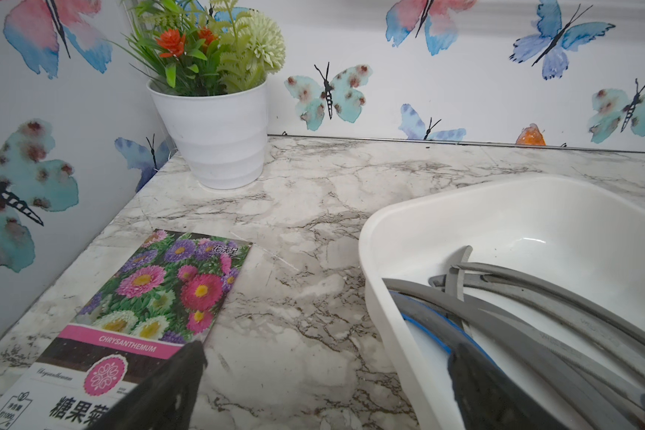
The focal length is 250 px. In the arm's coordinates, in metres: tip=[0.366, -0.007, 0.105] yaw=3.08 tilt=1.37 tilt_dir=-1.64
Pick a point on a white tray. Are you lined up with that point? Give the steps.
White tray: pixel (550, 227)
Where the gripper would land if it went straight down: (317, 427)
Offset right in the picture ≈ 0.240 m
Offset up in the picture ≈ 0.148 m
Picture right, in the arm's axes = (cos(yaw), sin(yaw)) = (cos(3.08), sin(3.08)) = (-0.998, 0.062)
Picture up, in the arm's axes = (-sin(yaw), cos(yaw)) = (-0.062, -0.998)
Move = offset right × picture right + offset up × picture up = 0.240 × (-0.998, 0.062) + 0.148 × (-0.062, -0.998) = (-0.249, -0.133) m
New position = tip + move = (0.366, -0.007) + (-0.249, -0.133) = (0.117, -0.140) m
Distance to move = √((-0.249)² + (-0.133)²) = 0.282 m
Lined up (within 0.02 m)? 0.282 ≥ 0.02, so no
